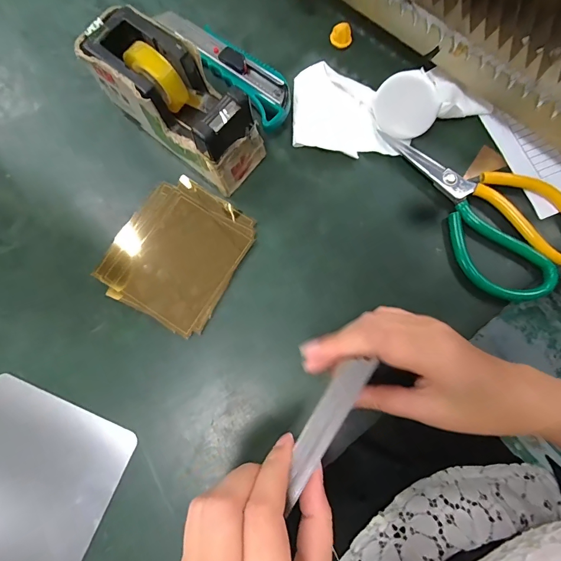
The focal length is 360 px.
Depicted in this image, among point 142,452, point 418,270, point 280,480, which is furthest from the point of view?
point 418,270

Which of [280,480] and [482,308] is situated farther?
[482,308]

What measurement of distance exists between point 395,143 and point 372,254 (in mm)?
105

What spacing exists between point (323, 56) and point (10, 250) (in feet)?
1.098

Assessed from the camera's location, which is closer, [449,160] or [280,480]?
[280,480]

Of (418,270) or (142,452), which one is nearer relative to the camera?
(142,452)

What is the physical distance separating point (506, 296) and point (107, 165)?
365 mm

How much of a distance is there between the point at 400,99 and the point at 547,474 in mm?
411

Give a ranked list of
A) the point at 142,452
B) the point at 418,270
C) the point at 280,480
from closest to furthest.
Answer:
the point at 280,480
the point at 142,452
the point at 418,270

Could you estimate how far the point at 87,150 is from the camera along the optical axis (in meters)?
0.331

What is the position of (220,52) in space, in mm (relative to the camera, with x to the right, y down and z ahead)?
(-55, -209, 328)

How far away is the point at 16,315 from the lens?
296mm

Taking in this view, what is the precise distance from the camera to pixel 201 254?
0.304 metres

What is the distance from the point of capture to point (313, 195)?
315 millimetres

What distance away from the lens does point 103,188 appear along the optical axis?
0.326m

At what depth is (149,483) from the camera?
27.0 cm

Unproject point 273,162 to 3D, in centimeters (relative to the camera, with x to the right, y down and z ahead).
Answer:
(-0.6, -10.5, 32.0)

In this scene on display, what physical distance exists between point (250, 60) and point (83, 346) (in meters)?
0.285

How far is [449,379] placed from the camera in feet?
0.715

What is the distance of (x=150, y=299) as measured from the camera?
0.294m

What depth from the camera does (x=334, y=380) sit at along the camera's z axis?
21.0 cm

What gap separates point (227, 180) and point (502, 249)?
0.238m

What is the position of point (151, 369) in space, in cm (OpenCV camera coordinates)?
(-10.4, 7.2, 28.8)
